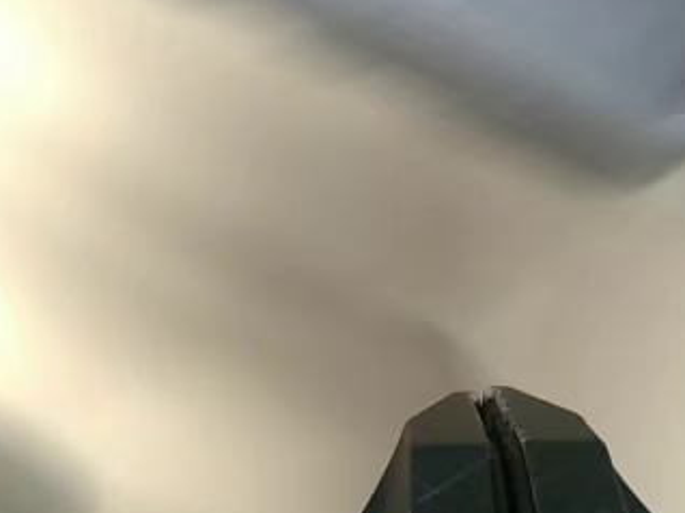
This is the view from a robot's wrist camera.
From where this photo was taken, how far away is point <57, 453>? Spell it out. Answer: four inches
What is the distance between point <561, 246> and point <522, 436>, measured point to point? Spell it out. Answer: two inches
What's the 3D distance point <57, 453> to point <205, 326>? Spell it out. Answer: one inch
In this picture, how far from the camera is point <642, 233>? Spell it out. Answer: five inches
